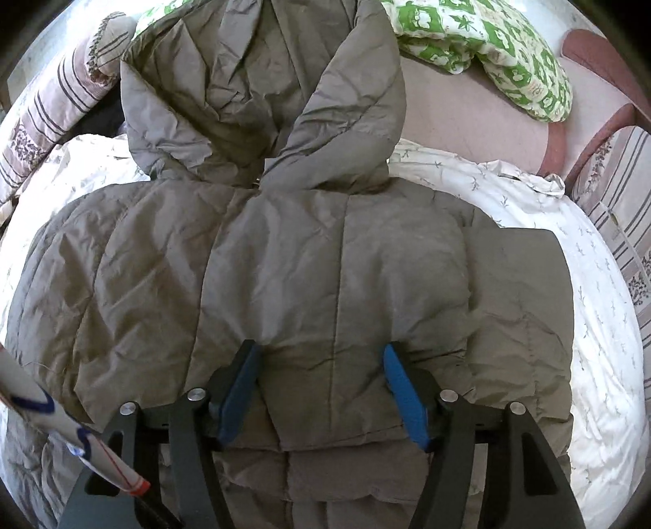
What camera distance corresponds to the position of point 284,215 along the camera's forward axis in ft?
0.42

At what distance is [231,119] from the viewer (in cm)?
20.5

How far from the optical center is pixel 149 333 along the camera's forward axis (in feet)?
0.31

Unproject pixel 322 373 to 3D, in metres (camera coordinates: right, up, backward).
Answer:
(0.001, -0.039, -0.100)

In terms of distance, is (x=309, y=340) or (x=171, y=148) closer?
(x=309, y=340)

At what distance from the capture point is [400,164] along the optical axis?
0.29 metres

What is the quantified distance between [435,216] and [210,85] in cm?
23.5

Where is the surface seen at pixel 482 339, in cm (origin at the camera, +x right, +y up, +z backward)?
(8.3, -3.0, -10.7)

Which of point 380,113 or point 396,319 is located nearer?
point 396,319

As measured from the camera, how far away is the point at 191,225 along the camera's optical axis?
0.12 meters

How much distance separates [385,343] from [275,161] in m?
0.17

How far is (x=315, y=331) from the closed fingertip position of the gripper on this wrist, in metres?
0.03

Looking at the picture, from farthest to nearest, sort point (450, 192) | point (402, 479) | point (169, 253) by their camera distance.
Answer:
1. point (450, 192)
2. point (169, 253)
3. point (402, 479)

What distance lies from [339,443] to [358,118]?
0.22m

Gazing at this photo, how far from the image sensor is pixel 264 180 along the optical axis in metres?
0.20

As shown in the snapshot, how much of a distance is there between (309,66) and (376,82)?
7.0 centimetres

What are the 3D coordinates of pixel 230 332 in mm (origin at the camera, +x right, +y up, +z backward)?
(-40, -23, -105)

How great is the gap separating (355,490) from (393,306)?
0.09 metres

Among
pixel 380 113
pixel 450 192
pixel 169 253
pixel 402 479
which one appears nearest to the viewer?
pixel 402 479

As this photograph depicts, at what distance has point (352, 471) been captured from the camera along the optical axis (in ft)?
0.28

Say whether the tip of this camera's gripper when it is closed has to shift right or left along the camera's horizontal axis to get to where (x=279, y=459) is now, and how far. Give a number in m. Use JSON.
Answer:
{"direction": "left", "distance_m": 0.019}

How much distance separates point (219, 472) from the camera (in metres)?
0.08

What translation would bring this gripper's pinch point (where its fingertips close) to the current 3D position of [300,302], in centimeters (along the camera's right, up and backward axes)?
(-1.0, 2.7, 2.0)

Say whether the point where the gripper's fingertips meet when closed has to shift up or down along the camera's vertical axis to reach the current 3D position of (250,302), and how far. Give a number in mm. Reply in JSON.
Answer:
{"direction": "up", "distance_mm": 27}

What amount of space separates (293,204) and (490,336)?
5.06 inches

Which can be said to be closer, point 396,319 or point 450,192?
point 396,319

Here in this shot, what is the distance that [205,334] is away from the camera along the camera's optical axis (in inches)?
4.03
